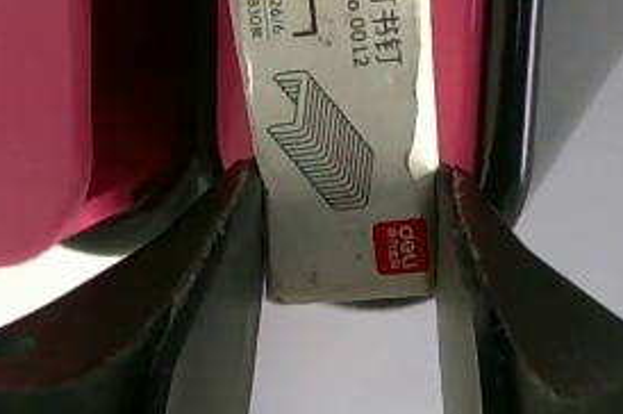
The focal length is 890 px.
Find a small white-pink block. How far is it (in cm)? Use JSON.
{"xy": [339, 119], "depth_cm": 13.6}
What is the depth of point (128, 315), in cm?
8.3
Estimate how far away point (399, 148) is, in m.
0.136
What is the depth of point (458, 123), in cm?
15.5
